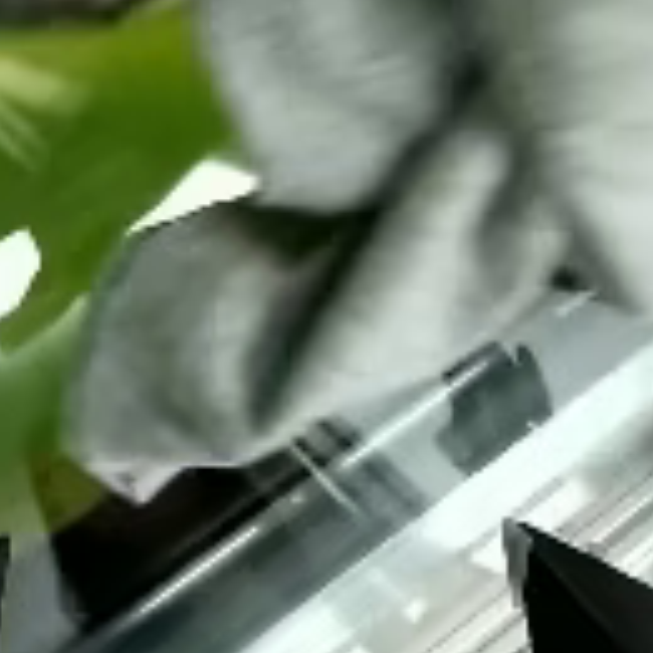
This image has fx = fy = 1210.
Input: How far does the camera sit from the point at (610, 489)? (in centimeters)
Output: The camera is 47 centimeters from the point at (610, 489).
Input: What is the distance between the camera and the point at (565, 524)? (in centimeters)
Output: Looks like 46 centimeters.
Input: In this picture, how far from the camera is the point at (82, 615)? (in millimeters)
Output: That's 322 millimeters.
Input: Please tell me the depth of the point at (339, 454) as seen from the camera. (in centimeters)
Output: 36 centimeters.
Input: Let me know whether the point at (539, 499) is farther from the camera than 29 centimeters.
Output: yes
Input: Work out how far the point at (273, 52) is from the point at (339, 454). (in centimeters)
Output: ~14 centimeters
